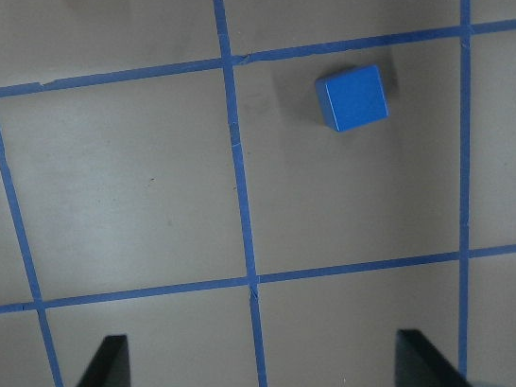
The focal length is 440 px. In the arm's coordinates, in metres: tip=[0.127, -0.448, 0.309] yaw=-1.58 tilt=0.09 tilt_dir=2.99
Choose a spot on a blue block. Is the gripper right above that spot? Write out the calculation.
Blue block: pixel (352, 96)
Where the gripper would land: (242, 185)
Offset right in the picture ≈ 0.100 m
Offset up in the picture ≈ 0.093 m
Picture right, in the arm's axes = (cos(yaw), sin(yaw)) = (cos(-1.58), sin(-1.58)) = (-0.009, -1.000)
Picture up, in the arm's axes = (-sin(yaw), cos(yaw)) = (1.000, -0.009)
Move = offset right × picture right + offset up × picture up = 0.100 × (-0.009, -1.000) + 0.093 × (1.000, -0.009) = (0.092, -0.101) m
Goal = tip + move = (0.127, -0.448) + (0.092, -0.101) = (0.219, -0.549) m
Distance to move = √(0.092² + (-0.101)²) = 0.137 m
Lined up (within 0.02 m)? 0.137 ≥ 0.02, so no
